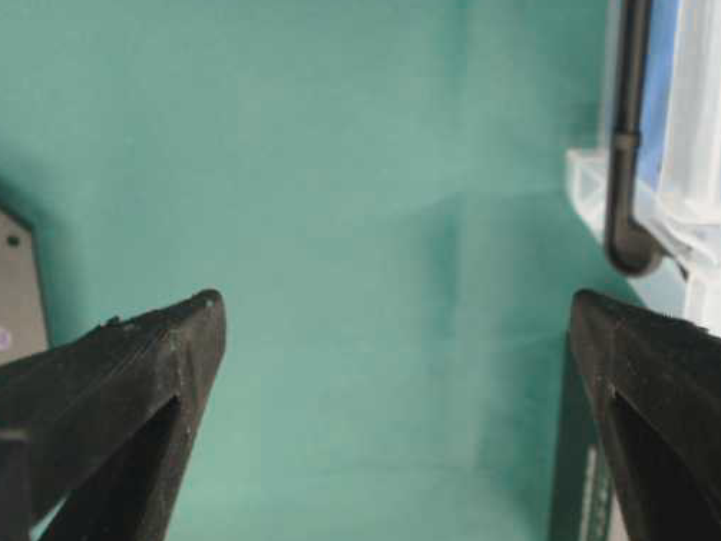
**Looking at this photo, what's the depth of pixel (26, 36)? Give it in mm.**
around 369 millimeters

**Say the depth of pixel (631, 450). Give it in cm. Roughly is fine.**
around 14 centimeters

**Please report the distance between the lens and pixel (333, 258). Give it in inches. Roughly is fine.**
around 16 inches

